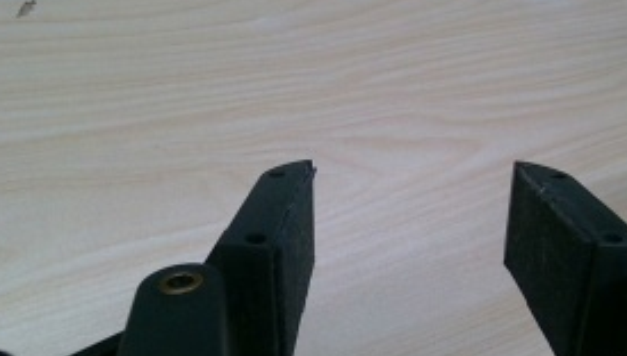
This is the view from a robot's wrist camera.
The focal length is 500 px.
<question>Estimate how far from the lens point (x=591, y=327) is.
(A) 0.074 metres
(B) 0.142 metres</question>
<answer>(A)</answer>
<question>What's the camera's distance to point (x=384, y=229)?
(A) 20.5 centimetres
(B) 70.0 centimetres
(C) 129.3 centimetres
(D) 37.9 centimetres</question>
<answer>(A)</answer>
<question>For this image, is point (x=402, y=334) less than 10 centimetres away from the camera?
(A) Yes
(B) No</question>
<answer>(B)</answer>
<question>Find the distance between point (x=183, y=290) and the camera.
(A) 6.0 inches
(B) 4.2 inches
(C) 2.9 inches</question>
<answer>(C)</answer>
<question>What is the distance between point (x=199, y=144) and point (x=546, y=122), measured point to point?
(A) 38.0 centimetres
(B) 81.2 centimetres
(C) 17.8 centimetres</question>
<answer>(C)</answer>
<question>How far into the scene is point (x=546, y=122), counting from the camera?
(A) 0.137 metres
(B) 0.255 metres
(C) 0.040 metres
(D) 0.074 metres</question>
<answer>(B)</answer>
